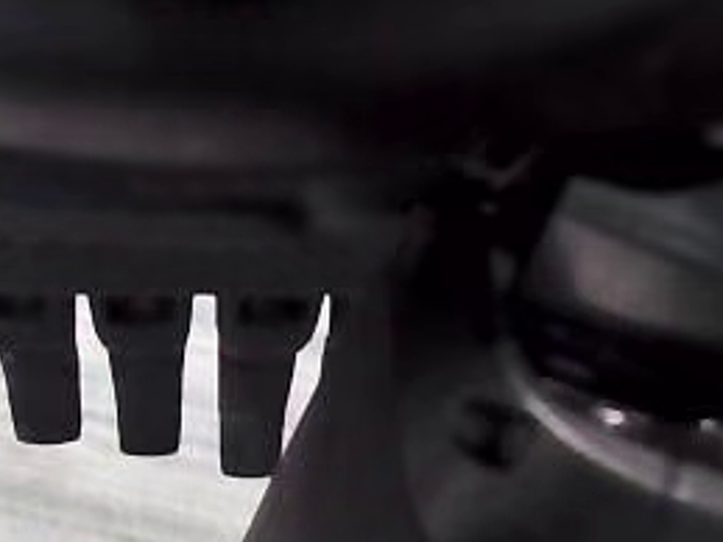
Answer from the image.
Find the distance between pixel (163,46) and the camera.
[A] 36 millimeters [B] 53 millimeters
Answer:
[B]
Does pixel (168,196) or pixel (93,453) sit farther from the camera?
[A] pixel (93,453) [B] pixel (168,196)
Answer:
[A]
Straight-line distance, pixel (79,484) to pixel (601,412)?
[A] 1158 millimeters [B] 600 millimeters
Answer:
[B]
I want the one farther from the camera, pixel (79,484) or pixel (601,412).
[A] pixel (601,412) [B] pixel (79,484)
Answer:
[B]
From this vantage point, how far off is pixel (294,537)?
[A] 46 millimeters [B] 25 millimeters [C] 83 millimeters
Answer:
[C]
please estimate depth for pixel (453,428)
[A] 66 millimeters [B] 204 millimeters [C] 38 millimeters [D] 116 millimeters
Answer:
[A]
